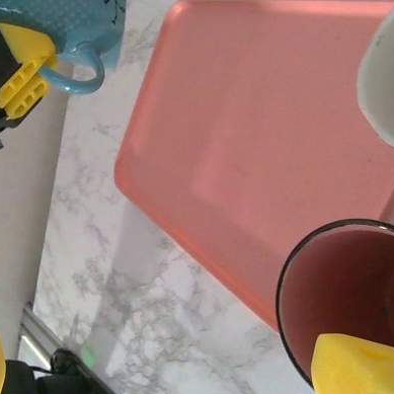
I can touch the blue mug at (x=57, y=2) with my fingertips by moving 7.7 centimetres to the left, 8.1 centimetres up and 25.9 centimetres forward.
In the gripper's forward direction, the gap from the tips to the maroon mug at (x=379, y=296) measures 14.5 centimetres.
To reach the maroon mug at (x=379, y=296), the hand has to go right.
